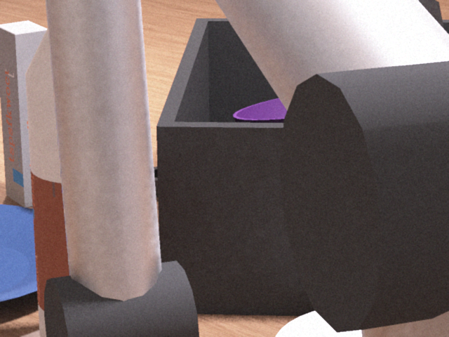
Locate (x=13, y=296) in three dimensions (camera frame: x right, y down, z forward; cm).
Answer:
(-18.1, 11.0, 123.4)

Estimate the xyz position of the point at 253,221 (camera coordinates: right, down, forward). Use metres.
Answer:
(0.025, 0.045, 1.219)

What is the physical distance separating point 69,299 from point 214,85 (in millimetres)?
682

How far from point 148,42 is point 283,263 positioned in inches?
39.42

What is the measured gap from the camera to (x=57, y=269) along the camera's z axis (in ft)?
3.733

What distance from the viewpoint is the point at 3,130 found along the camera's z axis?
4.970 ft

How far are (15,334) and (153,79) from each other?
0.811 m

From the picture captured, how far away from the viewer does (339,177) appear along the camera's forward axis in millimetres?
431

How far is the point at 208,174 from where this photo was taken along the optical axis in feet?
3.965

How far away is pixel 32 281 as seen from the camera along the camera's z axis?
1297 millimetres

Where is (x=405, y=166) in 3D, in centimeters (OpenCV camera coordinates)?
(5.1, -0.1, 41.0)

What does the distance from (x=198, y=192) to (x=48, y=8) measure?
12.86 inches

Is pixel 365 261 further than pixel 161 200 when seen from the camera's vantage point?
No

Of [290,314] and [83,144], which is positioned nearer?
[83,144]

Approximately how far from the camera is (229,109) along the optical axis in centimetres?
159.2

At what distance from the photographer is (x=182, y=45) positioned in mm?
2157

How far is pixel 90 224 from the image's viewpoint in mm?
932

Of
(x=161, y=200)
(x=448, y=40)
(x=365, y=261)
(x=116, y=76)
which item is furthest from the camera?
(x=161, y=200)

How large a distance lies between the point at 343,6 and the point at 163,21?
183.0 centimetres

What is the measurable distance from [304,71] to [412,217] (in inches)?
3.89

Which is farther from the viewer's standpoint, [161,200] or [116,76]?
[161,200]

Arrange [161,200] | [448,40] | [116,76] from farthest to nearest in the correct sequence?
1. [161,200]
2. [116,76]
3. [448,40]

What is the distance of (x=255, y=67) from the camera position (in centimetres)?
157.5
